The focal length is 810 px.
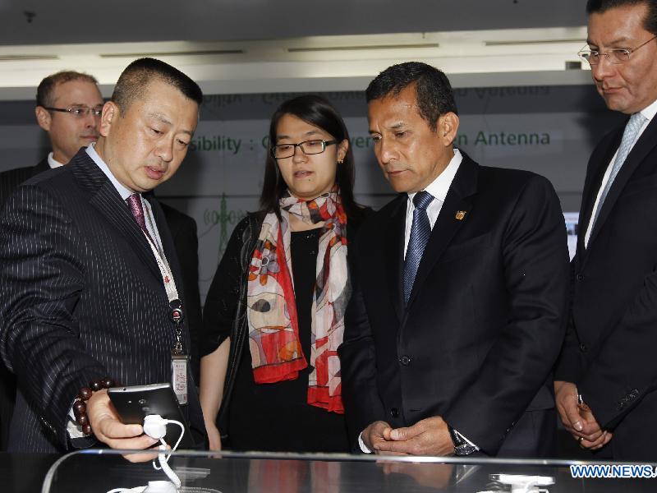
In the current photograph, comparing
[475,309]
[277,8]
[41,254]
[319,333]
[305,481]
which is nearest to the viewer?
[305,481]

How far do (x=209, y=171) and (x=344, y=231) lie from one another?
267 centimetres

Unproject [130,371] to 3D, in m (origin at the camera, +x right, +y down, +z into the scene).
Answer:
(-0.51, 0.32, 2.07)

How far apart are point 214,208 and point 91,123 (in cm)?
184

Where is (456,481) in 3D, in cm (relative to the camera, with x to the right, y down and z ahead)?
(23, 43, 147)

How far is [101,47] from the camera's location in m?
5.32

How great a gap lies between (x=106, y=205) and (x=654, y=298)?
1504 mm

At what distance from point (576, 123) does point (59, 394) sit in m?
4.54

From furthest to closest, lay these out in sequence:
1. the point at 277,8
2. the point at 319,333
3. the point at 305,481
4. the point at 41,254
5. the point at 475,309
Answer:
1. the point at 277,8
2. the point at 319,333
3. the point at 475,309
4. the point at 41,254
5. the point at 305,481

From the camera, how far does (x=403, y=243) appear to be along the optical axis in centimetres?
259

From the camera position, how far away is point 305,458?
1.56 metres

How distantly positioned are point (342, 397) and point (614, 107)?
129cm

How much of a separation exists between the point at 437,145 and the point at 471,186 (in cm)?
17

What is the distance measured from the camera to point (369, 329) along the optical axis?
2.68 metres

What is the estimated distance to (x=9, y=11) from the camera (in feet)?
15.0

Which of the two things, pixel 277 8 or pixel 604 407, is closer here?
pixel 604 407

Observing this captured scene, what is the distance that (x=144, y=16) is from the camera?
462 centimetres

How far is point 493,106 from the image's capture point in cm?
554

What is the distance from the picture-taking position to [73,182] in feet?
7.03

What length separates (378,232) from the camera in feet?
8.93

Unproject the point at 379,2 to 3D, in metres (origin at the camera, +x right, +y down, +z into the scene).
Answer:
(0.28, -1.33, 4.41)

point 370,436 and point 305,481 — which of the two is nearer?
point 305,481

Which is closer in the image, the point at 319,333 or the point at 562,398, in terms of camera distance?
the point at 562,398
